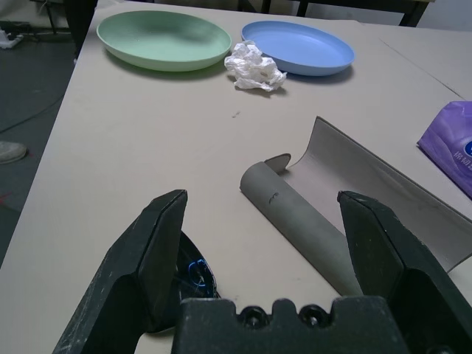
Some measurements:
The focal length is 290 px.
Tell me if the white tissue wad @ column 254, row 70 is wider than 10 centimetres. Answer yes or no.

no

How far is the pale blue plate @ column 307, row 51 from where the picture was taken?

50.2 centimetres

